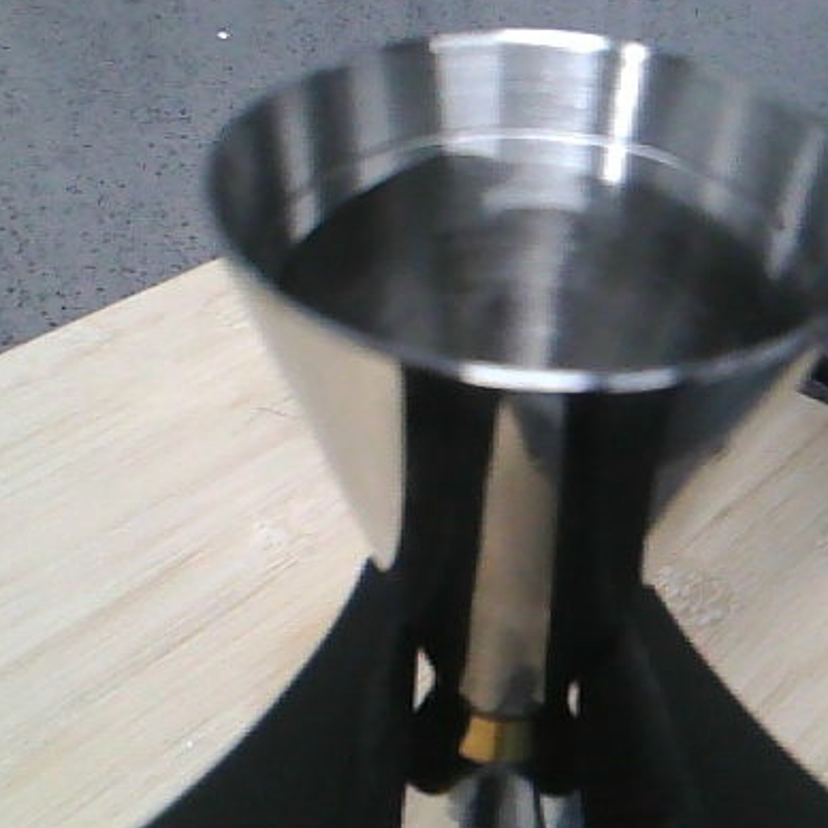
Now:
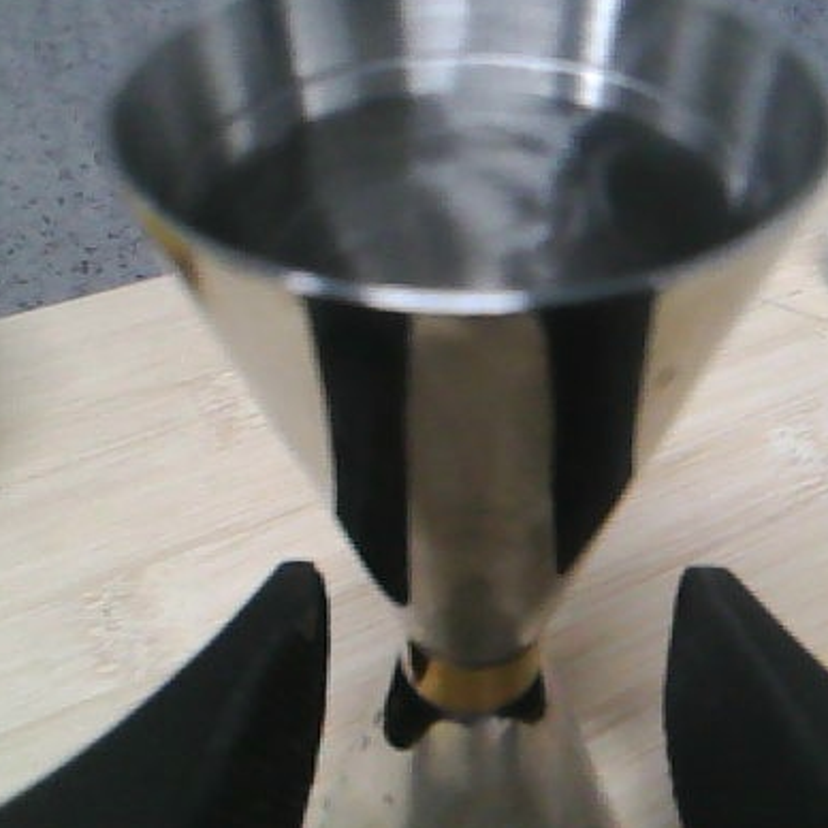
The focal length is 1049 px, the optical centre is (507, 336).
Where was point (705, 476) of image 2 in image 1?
[198, 573]
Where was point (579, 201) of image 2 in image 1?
moved
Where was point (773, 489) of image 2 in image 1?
[249, 573]
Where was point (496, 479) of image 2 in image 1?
moved
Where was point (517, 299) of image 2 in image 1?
moved
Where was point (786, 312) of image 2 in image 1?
[279, 416]
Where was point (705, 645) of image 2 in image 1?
on the gripper
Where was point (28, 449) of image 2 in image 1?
out of view
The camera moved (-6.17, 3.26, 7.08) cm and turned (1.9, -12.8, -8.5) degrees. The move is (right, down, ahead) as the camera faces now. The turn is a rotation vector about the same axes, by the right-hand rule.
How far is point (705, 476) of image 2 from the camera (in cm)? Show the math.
In image 1: (198, 573)
Lens distortion: small
Without the rotation = (198, 573) rotated by (-1.9, 12.8, 8.5) degrees = (406, 569)
Shift in x = 406 − 705 = -299 px
Pixels from centre = 406 − 507 = -101 px
Depth = (focal length × move right − pixels from centre × move ahead) ÷ shift = (1049 × (-6.17) − (-101) × 7.08) ÷ (-299) = (-6472.33 − (-715.08)) ÷ (-299) = -5757.25 ÷ (-299) = 19.3 cm
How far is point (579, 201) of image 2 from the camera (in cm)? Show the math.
In image 1: it moved, so can't triangulate
Estimated depth ≈ 8.4 cm
